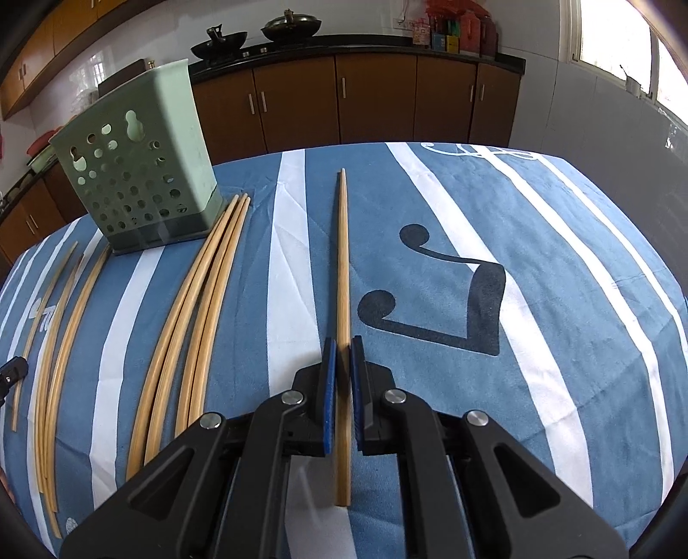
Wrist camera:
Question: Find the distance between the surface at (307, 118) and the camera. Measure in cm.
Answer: About 109.9 cm from the camera.

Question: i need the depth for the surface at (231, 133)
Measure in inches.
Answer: The surface at (231, 133) sits about 41.7 in away.

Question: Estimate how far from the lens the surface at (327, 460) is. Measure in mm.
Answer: Its depth is about 95 mm.

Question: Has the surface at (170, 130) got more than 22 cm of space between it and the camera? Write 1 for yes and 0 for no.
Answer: 0

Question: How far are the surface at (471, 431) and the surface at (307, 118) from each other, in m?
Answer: I'd say 1.338 m.

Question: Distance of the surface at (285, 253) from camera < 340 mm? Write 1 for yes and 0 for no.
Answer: 1

